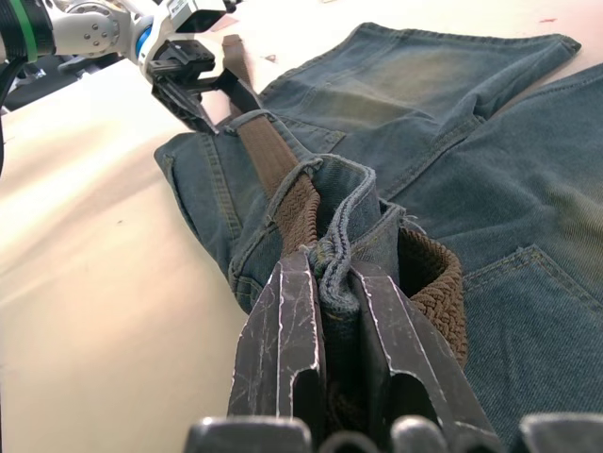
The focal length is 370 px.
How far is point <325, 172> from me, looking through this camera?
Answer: about 16.1 centimetres
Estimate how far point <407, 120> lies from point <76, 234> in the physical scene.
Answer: about 31.5 centimetres
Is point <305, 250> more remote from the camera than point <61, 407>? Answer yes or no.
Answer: no
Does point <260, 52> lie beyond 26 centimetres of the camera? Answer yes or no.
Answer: yes
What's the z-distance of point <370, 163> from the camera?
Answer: about 29.3 centimetres
